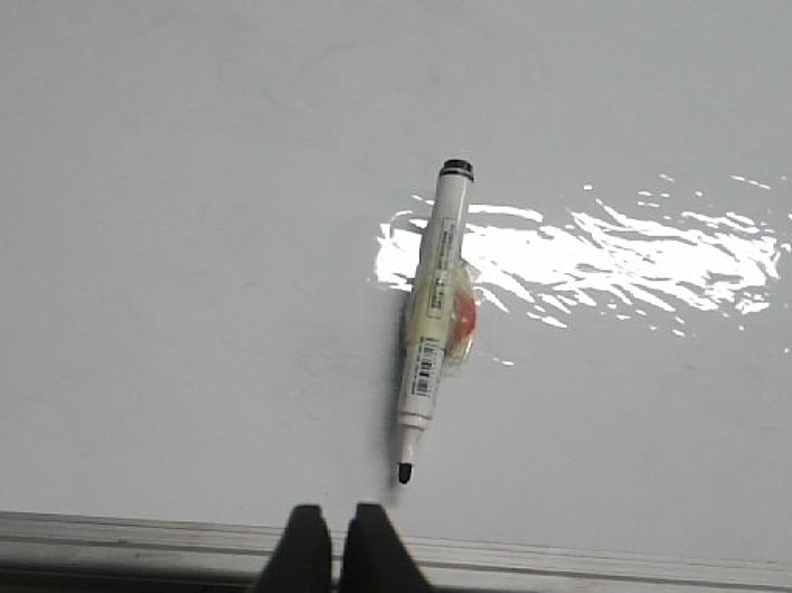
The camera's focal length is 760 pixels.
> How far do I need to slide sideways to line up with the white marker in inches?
1.6 right
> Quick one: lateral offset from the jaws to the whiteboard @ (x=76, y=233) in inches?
4.3 left
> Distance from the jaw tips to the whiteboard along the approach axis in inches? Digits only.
9.1
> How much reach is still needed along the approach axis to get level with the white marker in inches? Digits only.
7.5
